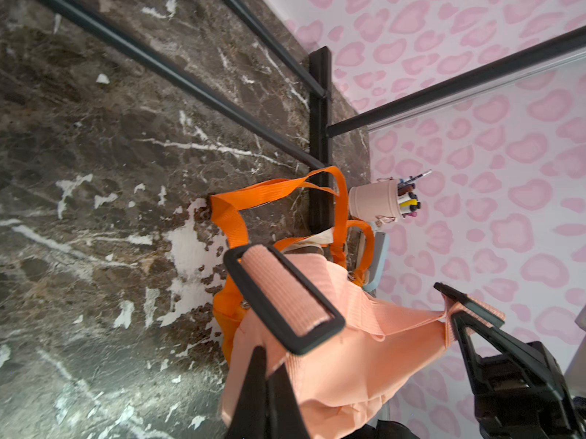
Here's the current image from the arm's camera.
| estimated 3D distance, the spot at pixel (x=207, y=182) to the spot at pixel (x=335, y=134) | 30.8 cm. |
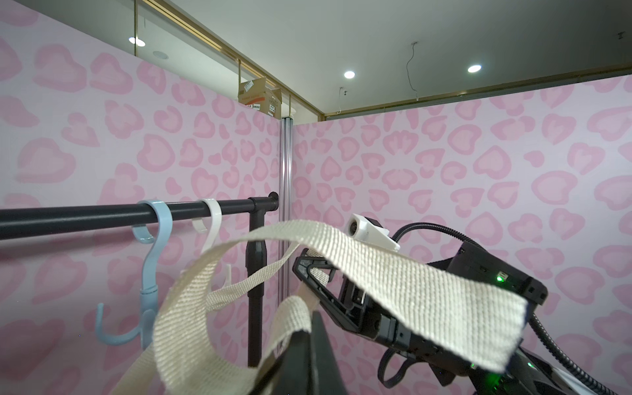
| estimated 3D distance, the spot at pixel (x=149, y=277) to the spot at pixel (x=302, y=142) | 60.9 cm. |
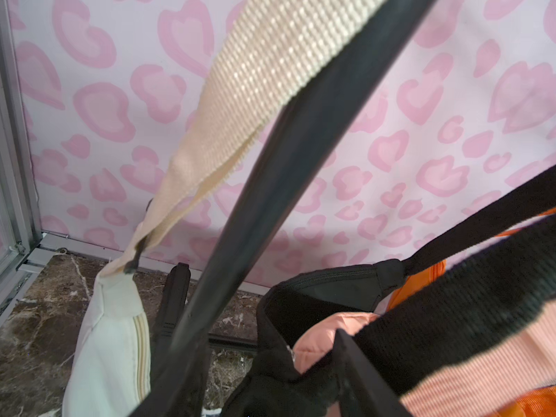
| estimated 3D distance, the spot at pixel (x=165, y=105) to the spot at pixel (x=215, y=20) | 10.9 cm. |
